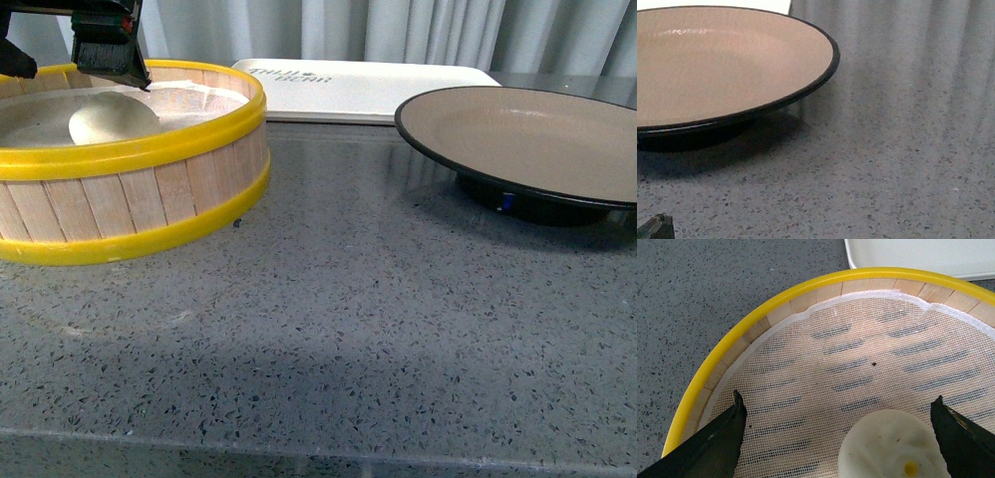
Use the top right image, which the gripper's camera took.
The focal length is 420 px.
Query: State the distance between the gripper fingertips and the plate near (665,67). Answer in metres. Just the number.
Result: 0.269
